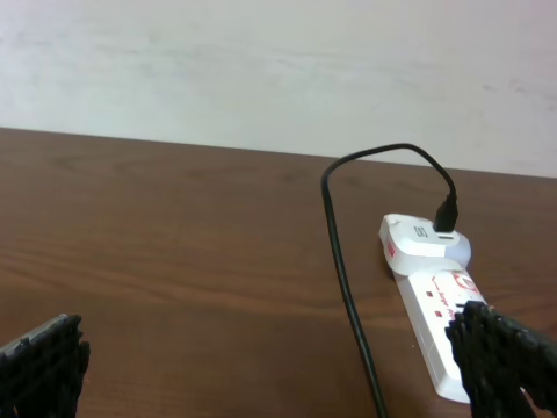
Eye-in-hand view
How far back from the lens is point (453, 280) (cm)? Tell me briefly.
Around 33.9 cm.
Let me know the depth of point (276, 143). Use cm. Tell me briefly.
Depth: 61.4 cm.
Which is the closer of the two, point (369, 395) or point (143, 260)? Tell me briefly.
Should be point (369, 395).
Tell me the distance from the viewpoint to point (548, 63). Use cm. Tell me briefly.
About 54.4 cm from the camera.
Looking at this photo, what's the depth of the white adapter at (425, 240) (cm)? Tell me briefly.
Approximately 33.7 cm.
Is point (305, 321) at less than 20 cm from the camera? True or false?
False
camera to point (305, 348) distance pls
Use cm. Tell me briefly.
Point (305, 348) sits about 29.3 cm away.
